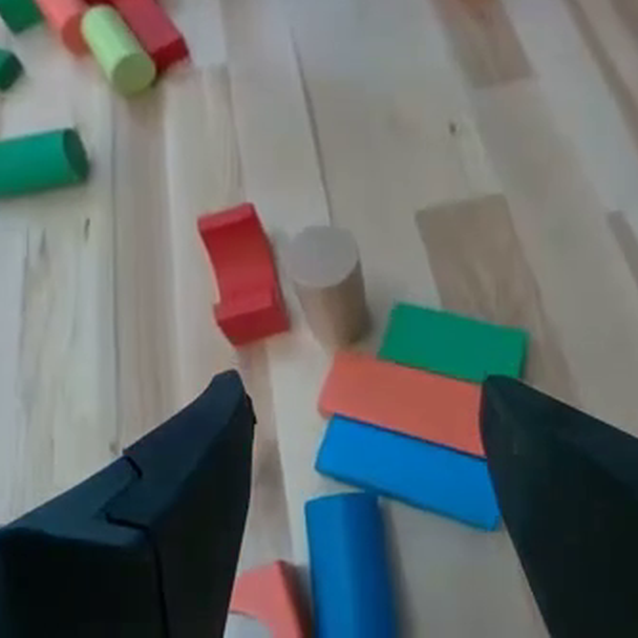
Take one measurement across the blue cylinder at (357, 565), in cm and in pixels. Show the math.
Actual size ~ 2.9 cm
Edges: (310, 569), (388, 563)
Size in pixels = sqrt((388 - 310)**2 + (569 - 563)**2) = 78 px
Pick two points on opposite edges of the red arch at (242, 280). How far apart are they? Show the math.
Actual size ~ 6.7 cm
Edges: (225, 209), (257, 341)
Size in pixels = sqrt((257 - 225)**2 + (341 - 209)**2) = 136 px
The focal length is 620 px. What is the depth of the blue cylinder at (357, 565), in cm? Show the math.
Depth = focal length * actual size / size in pixels = 620 * 2.9 / 78 = 23.1 cm
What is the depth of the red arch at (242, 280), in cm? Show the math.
Depth = focal length * actual size / size in pixels = 620 * 6.7 / 136 = 30.5 cm
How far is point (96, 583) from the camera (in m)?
0.05
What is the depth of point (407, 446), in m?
0.26
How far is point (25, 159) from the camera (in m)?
0.35
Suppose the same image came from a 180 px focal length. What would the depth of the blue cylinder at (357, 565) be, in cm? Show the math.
Depth = focal length * actual size / size in pixels = 180 * 2.9 / 78 = 6.7 cm
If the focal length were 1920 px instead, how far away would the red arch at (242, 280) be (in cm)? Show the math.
Depth = focal length * actual size / size in pixels = 1920 * 6.7 / 136 = 94.6 cm
